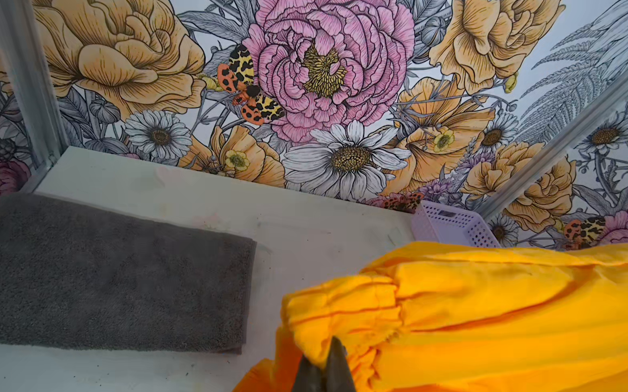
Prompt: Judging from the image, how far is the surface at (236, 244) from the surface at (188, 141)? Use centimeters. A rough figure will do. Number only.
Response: 27

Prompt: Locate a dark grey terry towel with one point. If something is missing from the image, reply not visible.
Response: (94, 275)

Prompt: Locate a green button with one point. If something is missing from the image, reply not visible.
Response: not visible

